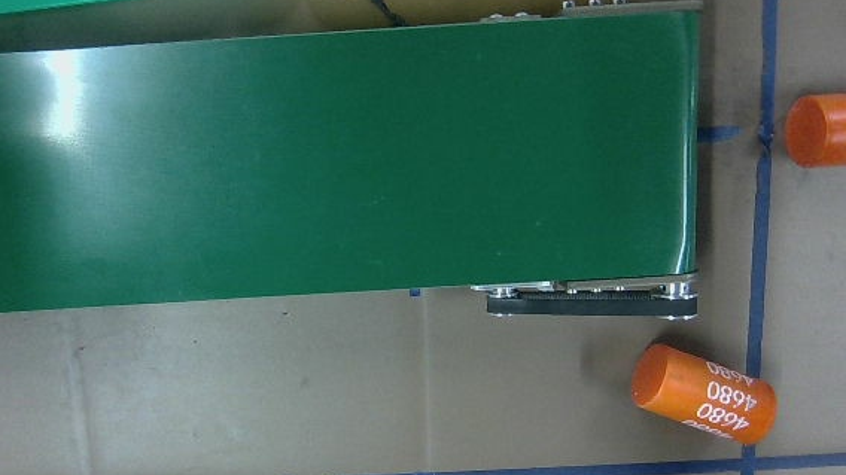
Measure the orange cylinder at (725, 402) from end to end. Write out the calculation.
True size ≈ 9.7 cm
Edges: (636, 370), (774, 420)
Size in pixels = √((774 - 636)² + (420 - 370)²) = 147 px
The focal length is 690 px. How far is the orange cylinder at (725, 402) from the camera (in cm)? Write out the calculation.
Distance = focal length · true size / size in pixels = 690 · 9.7 / 147 = 45.5 cm
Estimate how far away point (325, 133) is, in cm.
39.2
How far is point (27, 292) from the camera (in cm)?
40.6
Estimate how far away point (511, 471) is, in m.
0.503
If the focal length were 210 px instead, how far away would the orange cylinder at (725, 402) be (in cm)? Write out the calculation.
Distance = focal length · true size / size in pixels = 210 · 9.7 / 147 = 13.9 cm
